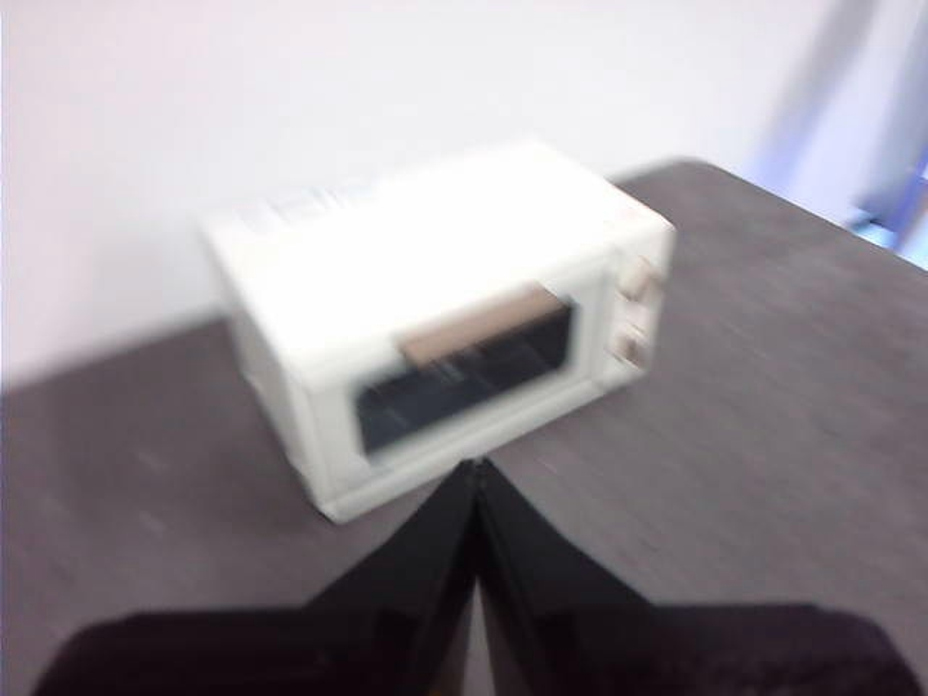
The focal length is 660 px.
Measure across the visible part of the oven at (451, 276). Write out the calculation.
Actual size ≈ 28.6 cm
Endpoints: (417, 166), (503, 443)
Size in pixels = √((503 − 417)² + (443 − 166)²) = 290 px
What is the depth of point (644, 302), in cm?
62.3
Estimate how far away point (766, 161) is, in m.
1.299
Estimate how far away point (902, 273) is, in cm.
88.5
